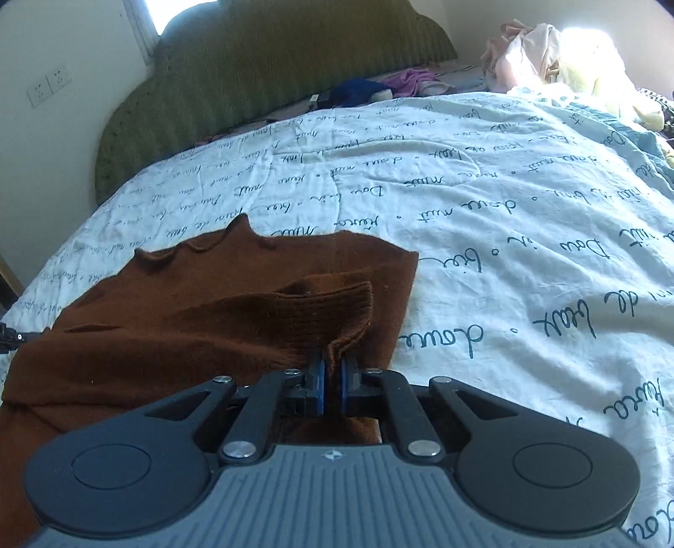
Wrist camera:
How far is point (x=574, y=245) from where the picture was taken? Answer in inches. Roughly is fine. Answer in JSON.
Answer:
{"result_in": 7}
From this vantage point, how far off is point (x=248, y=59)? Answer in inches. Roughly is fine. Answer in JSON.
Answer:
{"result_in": 38}
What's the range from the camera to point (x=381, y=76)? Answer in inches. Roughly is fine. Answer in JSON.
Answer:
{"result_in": 53}
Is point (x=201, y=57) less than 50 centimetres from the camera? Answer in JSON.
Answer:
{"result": false}
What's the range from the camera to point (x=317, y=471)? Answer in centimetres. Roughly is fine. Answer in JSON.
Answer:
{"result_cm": 5}
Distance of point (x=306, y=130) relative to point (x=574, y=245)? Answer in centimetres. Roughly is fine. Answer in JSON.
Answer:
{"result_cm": 45}
